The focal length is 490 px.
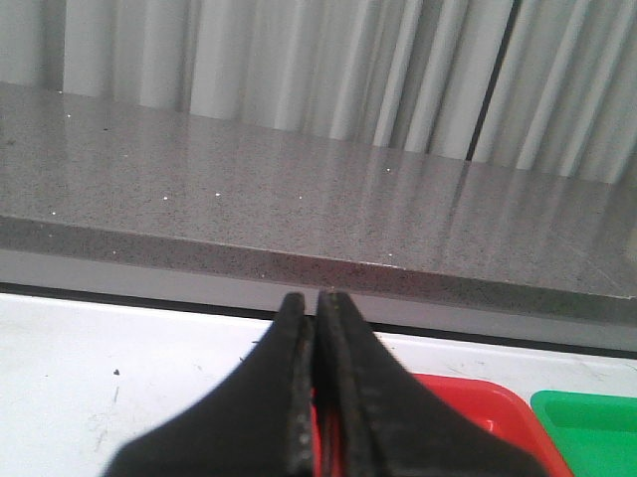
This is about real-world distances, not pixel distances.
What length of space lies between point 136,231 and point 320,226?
23.6 cm

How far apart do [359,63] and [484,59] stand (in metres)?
0.293

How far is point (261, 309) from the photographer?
0.603 m

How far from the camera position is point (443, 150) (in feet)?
4.058

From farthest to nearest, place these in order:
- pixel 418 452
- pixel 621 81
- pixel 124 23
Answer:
1. pixel 621 81
2. pixel 124 23
3. pixel 418 452

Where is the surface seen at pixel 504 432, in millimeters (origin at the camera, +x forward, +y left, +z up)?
(487, -183, -214)

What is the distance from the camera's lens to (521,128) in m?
1.234

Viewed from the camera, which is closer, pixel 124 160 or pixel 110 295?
pixel 110 295

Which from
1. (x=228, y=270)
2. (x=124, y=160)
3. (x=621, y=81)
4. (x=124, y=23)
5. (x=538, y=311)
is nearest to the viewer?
(x=228, y=270)

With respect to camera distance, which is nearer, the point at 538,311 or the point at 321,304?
the point at 321,304

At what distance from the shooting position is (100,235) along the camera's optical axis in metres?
0.547

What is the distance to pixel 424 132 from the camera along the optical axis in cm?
121.9

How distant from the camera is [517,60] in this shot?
1.157m

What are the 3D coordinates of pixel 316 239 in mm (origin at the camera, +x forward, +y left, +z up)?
(620, 4, -30)

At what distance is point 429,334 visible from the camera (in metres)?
0.636

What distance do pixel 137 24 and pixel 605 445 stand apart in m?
1.116

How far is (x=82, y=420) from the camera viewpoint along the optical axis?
1.379 feet

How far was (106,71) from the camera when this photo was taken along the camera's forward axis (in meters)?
1.131

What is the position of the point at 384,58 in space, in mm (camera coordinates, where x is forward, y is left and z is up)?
(1156, -154, 374)

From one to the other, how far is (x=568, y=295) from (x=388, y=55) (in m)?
0.734

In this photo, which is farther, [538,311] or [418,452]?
[538,311]

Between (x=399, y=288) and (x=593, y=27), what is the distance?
93.9 cm

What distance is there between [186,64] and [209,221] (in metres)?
0.673
